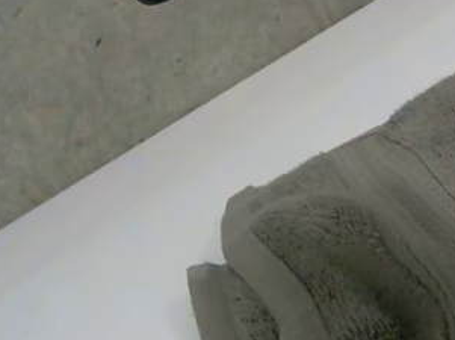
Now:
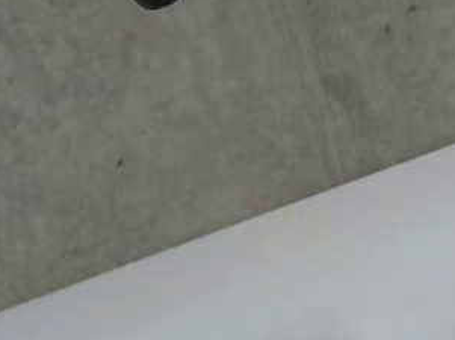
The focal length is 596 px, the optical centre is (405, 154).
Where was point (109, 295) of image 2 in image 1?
[130, 173]
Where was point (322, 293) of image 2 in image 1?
[355, 111]
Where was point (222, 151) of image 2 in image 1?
[202, 12]
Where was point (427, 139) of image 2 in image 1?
out of view
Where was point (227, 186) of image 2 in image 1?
[215, 48]
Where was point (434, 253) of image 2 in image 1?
[454, 51]
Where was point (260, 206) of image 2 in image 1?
[253, 63]
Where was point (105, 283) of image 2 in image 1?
[119, 166]
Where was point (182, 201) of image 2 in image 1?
[173, 72]
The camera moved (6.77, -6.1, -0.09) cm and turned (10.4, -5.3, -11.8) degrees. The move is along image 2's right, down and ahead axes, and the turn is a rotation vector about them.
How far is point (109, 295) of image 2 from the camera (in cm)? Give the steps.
Same point in image 1: (130, 173)
Lens distortion: small
With the camera's turn undone = (130, 173) rotated by (-10.4, 5.3, 11.8) degrees = (182, 229)
Disparity in x = 182 - 109 = 73 px
Pixels from centre = 182 - 405 = -223 px
Depth = (focal length * move right - pixels from centre * move ahead) / disparity = (596 * 6.77 - (-223) * (-0.09)) / 73 = (4034.92 - 20.07) / 73 = 4014.85 / 73 = 55.0 cm
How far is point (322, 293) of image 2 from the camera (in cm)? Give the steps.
Same point in image 1: (355, 111)
Lens distortion: small
With the camera's turn undone = (355, 111) rotated by (-10.4, 5.3, 11.8) degrees = (409, 215)
Disparity in x = 409 - 322 = 87 px
Pixels from centre = 409 - 405 = 4 px
Depth = (focal length * move right - pixels from centre * move ahead) / disparity = (596 * 6.77 - 4 * (-0.09)) / 87 = (4034.92 - (-0.36)) / 87 = 4035.28 / 87 = 46.4 cm
